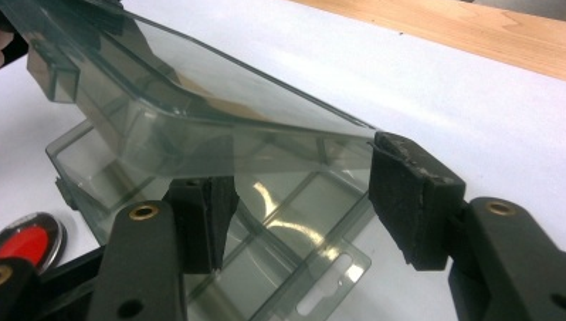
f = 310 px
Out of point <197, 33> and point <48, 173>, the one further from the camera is point <197, 33>.
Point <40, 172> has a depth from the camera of 26.6 cm.
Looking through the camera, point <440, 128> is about 20.6 cm away.
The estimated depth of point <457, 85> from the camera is 22.6 cm.
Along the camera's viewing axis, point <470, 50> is 27.6 cm out.
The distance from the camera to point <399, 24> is 31.9 cm.
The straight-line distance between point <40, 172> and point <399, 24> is 36.9 cm.
